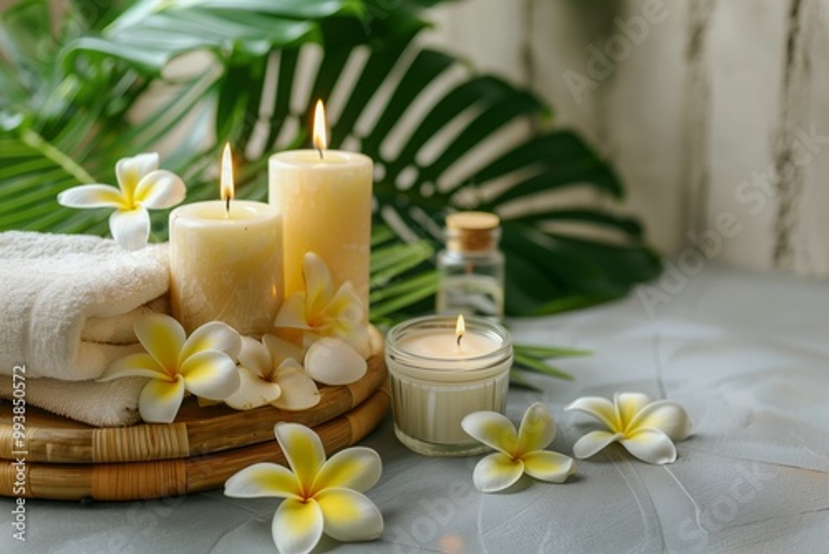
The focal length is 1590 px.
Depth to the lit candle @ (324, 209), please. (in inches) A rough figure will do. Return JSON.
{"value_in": 38}
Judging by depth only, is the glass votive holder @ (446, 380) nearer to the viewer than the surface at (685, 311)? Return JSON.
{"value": true}
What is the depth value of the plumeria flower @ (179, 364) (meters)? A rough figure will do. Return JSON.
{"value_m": 0.89}
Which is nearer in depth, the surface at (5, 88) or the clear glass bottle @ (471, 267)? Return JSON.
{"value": "clear glass bottle @ (471, 267)"}
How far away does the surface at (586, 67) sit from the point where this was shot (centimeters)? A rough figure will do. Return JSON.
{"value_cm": 138}
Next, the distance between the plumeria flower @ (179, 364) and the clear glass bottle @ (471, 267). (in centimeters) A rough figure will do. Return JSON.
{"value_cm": 32}
